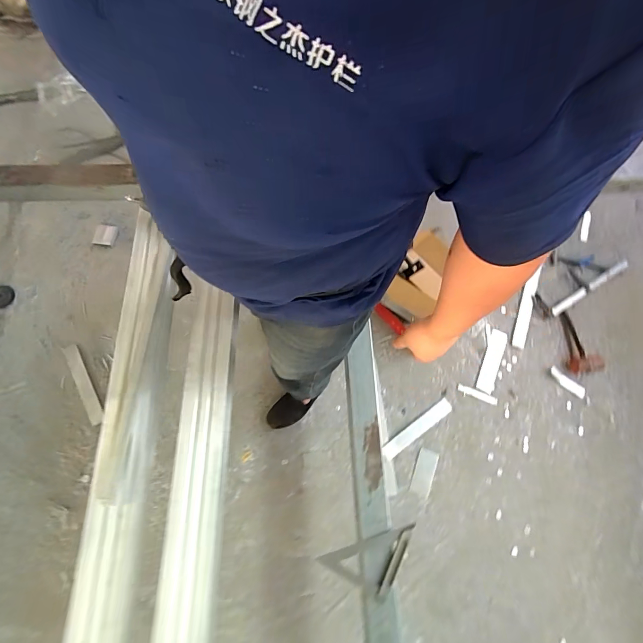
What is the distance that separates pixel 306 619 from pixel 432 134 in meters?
1.425

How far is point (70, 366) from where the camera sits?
138.8 centimetres

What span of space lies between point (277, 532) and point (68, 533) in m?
0.711

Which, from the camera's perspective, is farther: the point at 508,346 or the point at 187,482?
the point at 508,346

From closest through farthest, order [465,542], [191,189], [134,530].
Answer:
1. [191,189]
2. [134,530]
3. [465,542]

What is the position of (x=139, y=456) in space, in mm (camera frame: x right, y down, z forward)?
(-412, 305, 795)

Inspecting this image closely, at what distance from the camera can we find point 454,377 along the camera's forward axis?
138.0 cm

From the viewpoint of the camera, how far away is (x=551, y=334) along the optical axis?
4.685 feet

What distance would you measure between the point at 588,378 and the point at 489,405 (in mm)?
415

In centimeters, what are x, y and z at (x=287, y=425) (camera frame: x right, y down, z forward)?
(-12.5, 38.3, 129.8)

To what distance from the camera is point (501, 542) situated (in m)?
1.213

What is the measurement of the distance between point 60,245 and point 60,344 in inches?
18.92

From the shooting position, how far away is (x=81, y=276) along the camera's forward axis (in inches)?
57.96

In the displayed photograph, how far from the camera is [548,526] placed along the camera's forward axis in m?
1.236

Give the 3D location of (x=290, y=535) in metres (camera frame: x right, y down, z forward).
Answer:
(-0.106, 0.722, 1.186)

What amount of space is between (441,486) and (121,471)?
103.4 cm

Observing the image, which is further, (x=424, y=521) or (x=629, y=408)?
(x=629, y=408)

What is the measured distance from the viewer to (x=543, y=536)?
1223 mm

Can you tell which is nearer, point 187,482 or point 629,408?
point 187,482

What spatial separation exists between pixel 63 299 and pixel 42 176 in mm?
553

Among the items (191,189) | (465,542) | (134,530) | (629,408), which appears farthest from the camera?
(629,408)

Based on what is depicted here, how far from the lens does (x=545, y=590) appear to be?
1182 mm

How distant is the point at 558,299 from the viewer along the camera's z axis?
1523 millimetres
